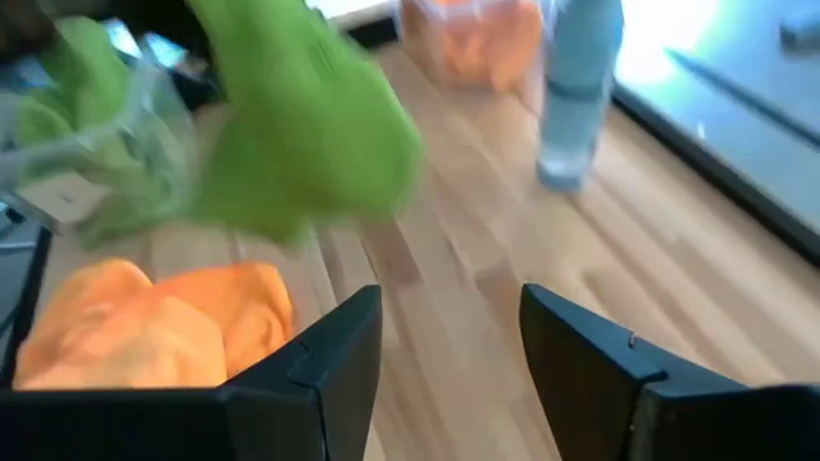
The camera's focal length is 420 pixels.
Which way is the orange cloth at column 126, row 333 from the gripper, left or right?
left
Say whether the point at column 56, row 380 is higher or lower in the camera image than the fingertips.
lower
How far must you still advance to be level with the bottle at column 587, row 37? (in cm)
approximately 26.1 cm
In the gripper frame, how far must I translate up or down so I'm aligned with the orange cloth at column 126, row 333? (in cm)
17.1 cm down
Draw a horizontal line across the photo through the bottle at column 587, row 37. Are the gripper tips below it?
yes
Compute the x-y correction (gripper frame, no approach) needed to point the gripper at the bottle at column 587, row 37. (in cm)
12.1 cm right / 8.4 cm up
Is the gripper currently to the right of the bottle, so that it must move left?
no
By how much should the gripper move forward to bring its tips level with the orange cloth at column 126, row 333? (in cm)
approximately 23.4 cm
